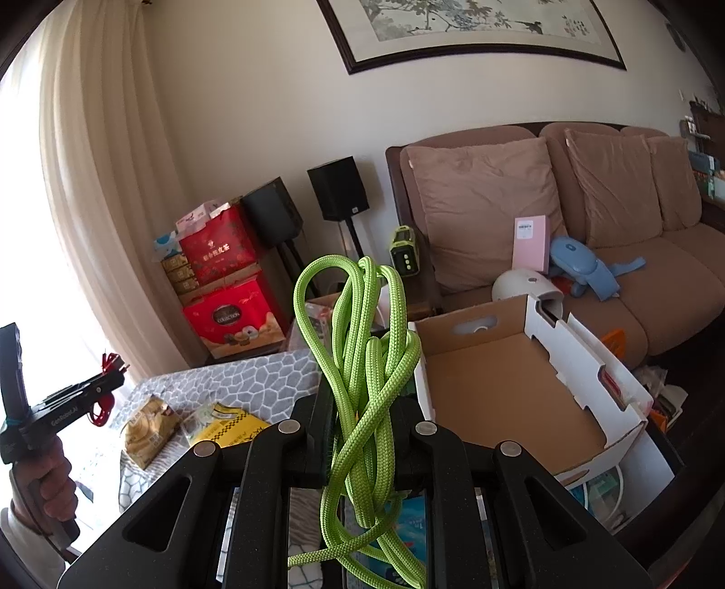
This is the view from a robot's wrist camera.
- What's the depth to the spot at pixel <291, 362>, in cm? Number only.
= 47.9
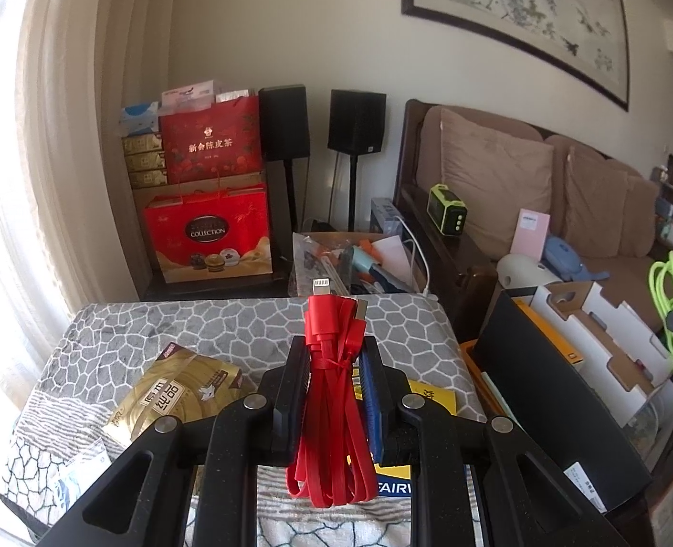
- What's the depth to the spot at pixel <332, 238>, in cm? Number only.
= 88.7
